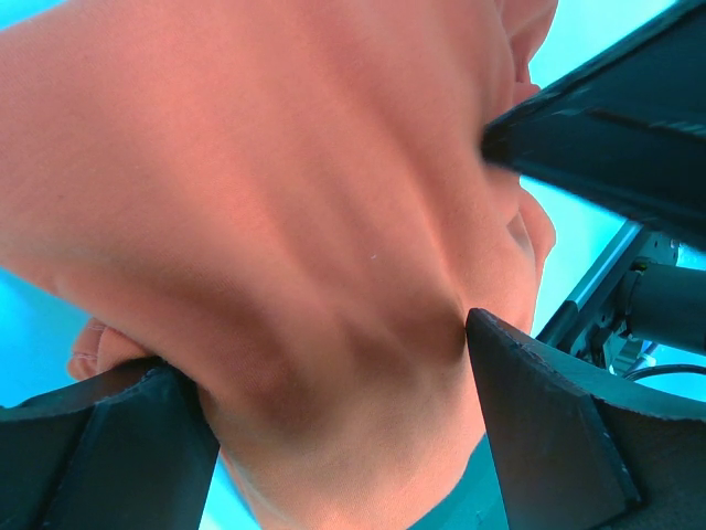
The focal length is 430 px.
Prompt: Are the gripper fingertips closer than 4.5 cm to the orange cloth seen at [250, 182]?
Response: nope

